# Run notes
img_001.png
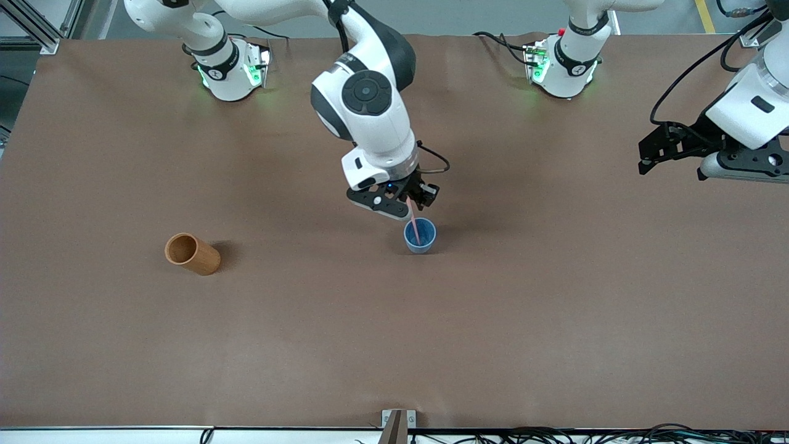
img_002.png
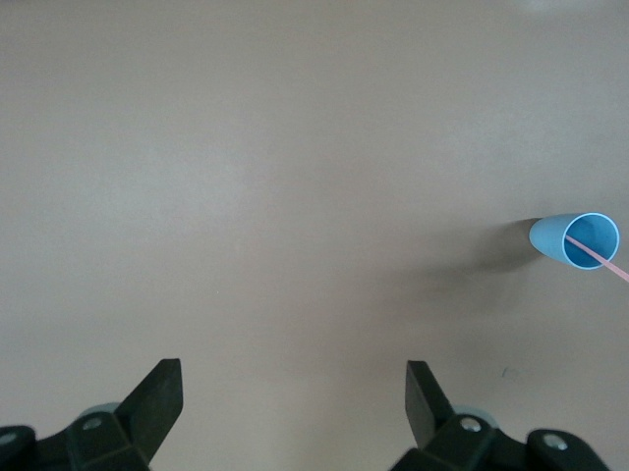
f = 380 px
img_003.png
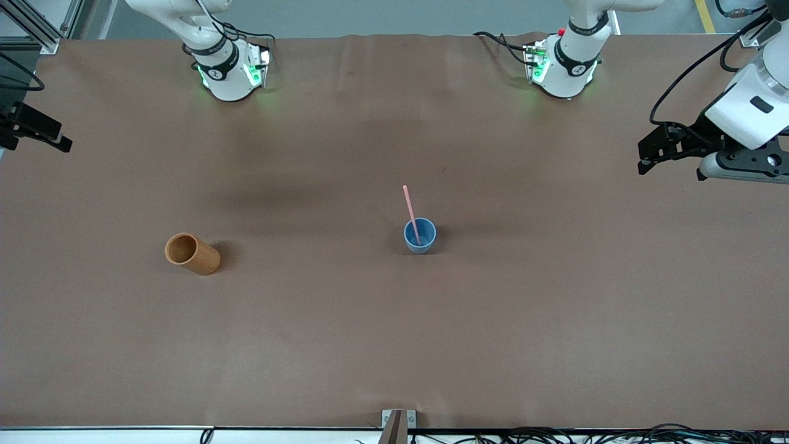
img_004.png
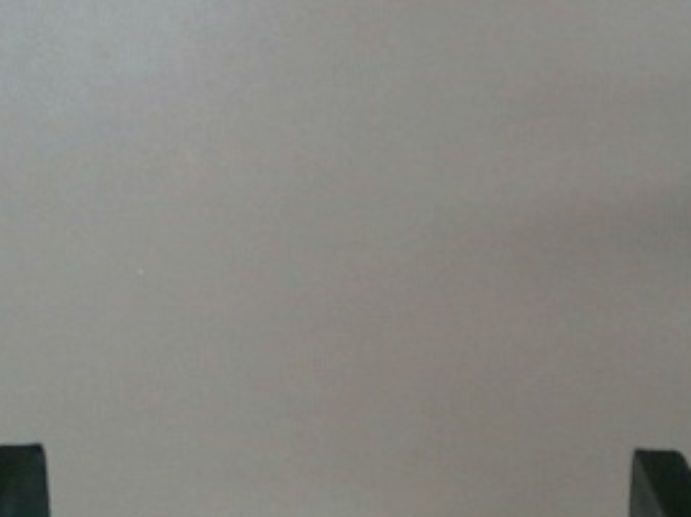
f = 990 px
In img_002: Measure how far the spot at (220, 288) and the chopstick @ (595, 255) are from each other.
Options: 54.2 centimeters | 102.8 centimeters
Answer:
54.2 centimeters
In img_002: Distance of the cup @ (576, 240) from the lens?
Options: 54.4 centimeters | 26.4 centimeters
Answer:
54.4 centimeters
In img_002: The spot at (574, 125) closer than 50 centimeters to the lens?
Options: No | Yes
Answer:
No
